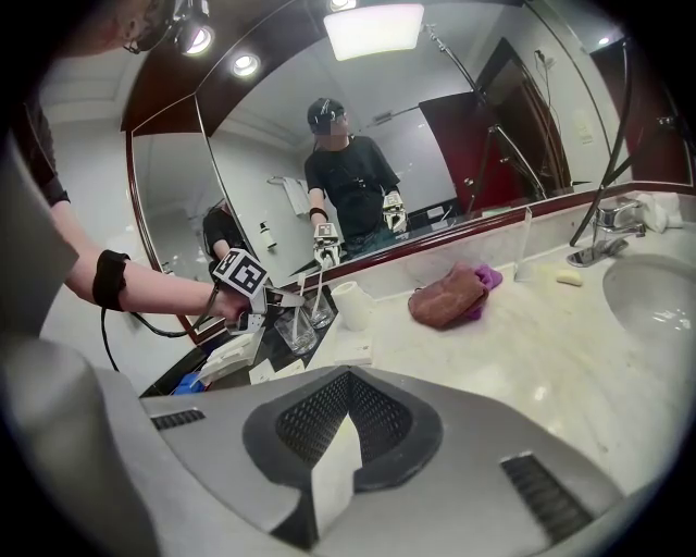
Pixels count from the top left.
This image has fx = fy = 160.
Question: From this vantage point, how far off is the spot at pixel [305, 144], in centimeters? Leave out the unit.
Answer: 152.9

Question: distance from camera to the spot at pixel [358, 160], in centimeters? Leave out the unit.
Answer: 79.7

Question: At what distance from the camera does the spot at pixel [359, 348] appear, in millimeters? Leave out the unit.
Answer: 295

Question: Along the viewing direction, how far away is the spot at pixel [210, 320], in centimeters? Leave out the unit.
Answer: 51.1

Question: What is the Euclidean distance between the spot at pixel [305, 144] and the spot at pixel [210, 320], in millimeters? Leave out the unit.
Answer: 2018

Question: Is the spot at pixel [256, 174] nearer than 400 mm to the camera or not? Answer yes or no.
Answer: no

